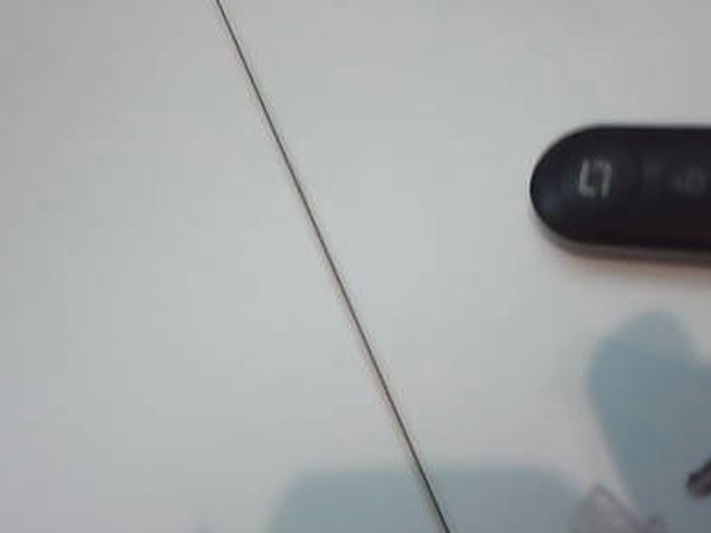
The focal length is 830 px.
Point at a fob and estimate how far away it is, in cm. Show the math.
Pixel: (629, 188)
Opposite edges: (642, 251), (644, 126)
Size in pixels = √((644 − 642)² + (251 − 126)²) = 125 px
Actual size ≈ 3.3 cm
Depth = focal length × actual size ÷ size in pixels = 830 × 3.3 ÷ 125 = 21.9 cm
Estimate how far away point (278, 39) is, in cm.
28.9
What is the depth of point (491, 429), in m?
0.211
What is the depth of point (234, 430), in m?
0.236
